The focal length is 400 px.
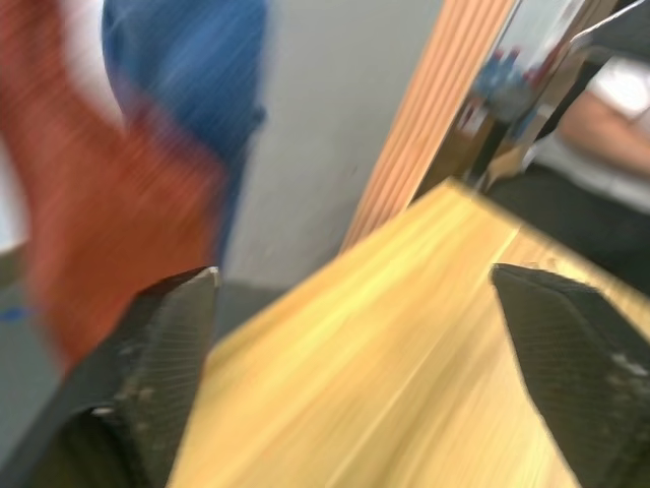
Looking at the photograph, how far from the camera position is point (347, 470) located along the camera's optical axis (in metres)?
0.208

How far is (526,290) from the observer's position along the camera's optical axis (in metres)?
0.088

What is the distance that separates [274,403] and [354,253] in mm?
149

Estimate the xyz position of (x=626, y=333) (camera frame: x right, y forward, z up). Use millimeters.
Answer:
(52, 65, -16)

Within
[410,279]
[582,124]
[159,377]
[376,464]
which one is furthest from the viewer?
[582,124]

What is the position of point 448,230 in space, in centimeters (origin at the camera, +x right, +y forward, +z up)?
(12.7, 39.2, 1.1)

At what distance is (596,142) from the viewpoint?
893 mm

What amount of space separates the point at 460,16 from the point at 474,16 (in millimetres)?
11

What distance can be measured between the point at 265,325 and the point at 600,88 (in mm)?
991

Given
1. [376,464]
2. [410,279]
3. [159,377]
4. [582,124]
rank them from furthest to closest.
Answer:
[582,124] → [410,279] → [376,464] → [159,377]

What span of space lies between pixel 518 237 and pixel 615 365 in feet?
1.264

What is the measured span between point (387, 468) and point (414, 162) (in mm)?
260

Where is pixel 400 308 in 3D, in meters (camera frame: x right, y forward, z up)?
(0.062, 0.303, -0.051)

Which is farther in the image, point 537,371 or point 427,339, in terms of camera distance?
point 427,339

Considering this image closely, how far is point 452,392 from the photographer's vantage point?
0.258m

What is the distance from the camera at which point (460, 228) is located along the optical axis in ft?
1.311

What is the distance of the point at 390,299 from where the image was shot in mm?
308

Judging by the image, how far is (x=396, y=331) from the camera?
28.5cm

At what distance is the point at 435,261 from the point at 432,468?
0.177m

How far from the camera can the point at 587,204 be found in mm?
903

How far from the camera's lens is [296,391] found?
235 millimetres

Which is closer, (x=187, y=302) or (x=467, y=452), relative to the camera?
(x=187, y=302)

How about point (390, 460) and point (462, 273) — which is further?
point (462, 273)
